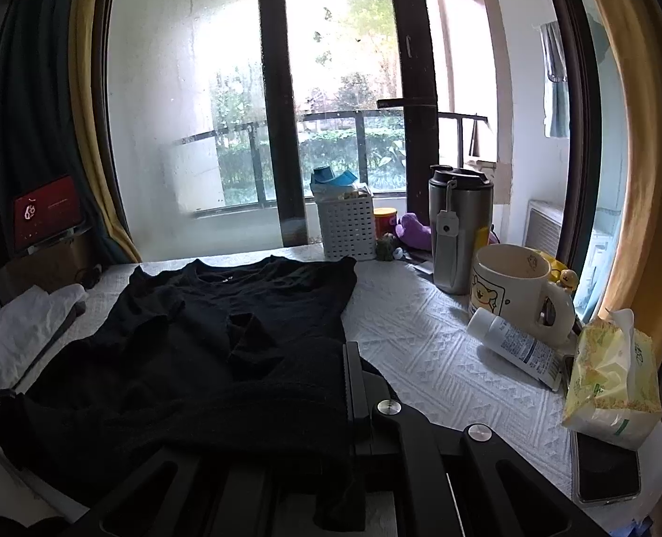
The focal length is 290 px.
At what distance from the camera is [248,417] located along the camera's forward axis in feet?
0.218

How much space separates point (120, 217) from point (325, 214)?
1.872 feet

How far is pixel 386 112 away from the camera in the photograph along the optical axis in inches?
22.53

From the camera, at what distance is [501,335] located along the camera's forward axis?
252 millimetres

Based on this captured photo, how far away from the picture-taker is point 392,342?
12.42 inches

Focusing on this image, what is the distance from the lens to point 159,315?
373mm

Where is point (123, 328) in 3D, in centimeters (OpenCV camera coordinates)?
(-32.2, 9.0, 35.8)

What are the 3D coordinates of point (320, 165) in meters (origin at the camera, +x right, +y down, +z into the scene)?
(-0.025, -0.237, 0.637)

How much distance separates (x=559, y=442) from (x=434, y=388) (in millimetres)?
136

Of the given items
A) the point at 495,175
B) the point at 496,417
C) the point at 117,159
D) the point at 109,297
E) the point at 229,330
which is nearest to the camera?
the point at 496,417

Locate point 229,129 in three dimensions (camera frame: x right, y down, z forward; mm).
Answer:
(-236, -325, 591)

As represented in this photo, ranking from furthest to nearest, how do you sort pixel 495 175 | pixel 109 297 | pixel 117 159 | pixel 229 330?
1. pixel 495 175
2. pixel 117 159
3. pixel 109 297
4. pixel 229 330

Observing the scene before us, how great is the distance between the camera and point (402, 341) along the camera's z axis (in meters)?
0.314

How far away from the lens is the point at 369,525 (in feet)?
0.452

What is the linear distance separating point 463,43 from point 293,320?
2.481 m

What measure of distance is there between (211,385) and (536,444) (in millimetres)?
319

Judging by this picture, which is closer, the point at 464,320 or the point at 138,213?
the point at 464,320

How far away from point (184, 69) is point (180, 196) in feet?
1.069

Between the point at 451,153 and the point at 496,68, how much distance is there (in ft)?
2.632

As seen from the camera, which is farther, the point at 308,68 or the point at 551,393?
the point at 308,68

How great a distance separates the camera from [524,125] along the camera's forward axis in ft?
5.289

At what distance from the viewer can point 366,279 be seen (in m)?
0.459

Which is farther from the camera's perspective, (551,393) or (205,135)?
(205,135)
